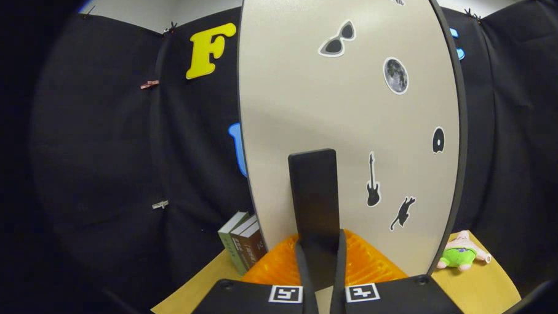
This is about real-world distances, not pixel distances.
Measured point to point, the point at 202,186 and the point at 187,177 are 8.3 cm apart.
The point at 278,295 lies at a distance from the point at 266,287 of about 0.8 cm.
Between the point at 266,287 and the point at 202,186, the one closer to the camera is the point at 266,287.
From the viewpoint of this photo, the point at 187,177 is 79.1 cm away.
